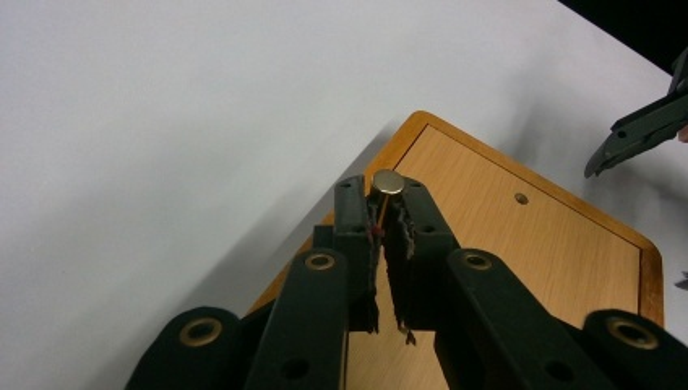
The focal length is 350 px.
(1) What's the camera's distance to the small brass round-headed peg near (388, 181) in cm?
Solution: 8.8
(2) What's the camera's distance to the surface at (145, 132) in cm?
Solution: 13.6
(3) What's the camera's distance to the surface at (372, 145) in cm?
Solution: 17.1
(4) What's the camera's distance to the surface at (646, 264) in cm?
Solution: 13.5
(5) What's the camera's distance to the surface at (378, 142) in cm?
Solution: 17.4
(6) What's the camera's distance to the surface at (180, 171) in cm?
Solution: 13.3
